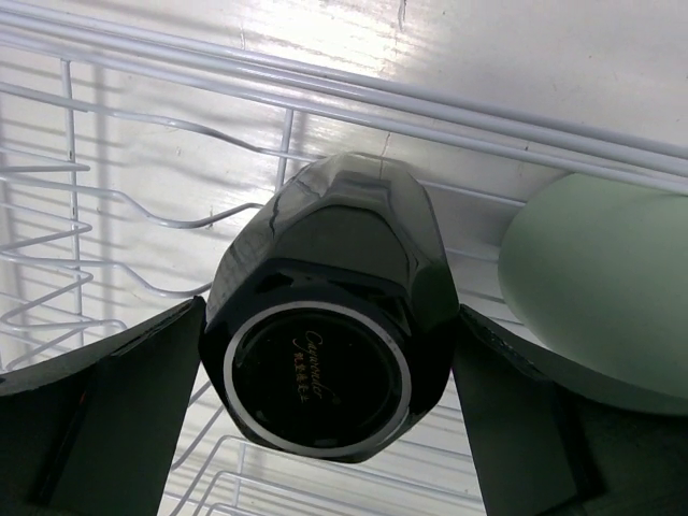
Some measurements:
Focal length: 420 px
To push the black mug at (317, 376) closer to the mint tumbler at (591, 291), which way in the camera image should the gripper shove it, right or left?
right
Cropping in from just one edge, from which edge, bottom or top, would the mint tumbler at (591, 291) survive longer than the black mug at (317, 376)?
bottom
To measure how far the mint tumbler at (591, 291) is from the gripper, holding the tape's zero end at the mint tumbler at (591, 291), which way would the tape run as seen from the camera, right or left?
left
